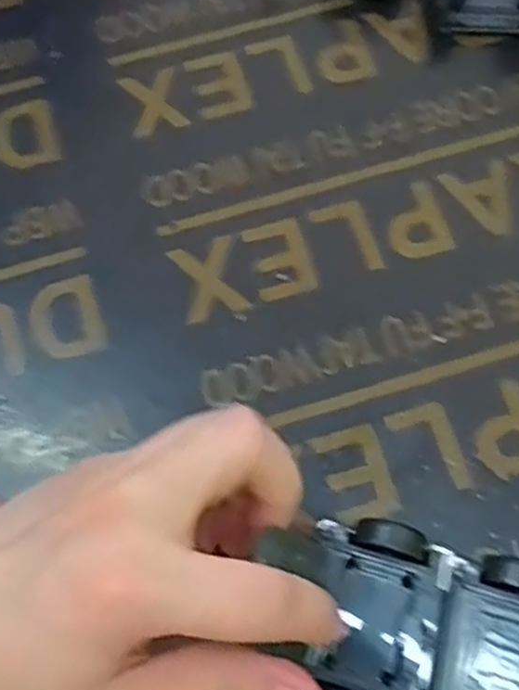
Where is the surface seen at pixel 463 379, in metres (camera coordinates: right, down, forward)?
(0.084, 0.014, 0.311)

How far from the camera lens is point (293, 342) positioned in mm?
317

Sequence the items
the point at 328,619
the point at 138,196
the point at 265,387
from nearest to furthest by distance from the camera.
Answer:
the point at 328,619 < the point at 265,387 < the point at 138,196

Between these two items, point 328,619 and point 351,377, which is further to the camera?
point 351,377

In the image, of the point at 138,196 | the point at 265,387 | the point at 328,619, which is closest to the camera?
the point at 328,619

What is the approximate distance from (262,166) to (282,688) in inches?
8.67

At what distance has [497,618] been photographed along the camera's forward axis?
0.798ft

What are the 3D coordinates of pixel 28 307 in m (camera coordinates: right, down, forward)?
(-0.100, -0.016, 0.322)

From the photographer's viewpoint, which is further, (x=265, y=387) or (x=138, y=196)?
(x=138, y=196)

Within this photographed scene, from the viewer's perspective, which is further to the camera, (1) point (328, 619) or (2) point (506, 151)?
(2) point (506, 151)

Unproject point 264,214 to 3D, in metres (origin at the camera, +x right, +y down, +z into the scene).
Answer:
(0.002, -0.059, 0.336)

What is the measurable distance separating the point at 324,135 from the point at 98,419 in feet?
0.55

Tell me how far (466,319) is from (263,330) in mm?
86

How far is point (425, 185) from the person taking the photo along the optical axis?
0.34 m

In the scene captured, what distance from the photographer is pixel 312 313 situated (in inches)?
12.66

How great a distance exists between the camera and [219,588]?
20.6 centimetres

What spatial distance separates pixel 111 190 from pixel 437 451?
7.17 inches

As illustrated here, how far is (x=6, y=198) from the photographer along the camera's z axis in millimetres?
337

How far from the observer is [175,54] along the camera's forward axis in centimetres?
36.3

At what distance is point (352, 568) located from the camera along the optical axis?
251mm

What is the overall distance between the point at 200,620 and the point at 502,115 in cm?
26.6

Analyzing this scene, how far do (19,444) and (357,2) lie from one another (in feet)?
0.88

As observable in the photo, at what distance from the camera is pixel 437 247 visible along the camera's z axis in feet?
1.08
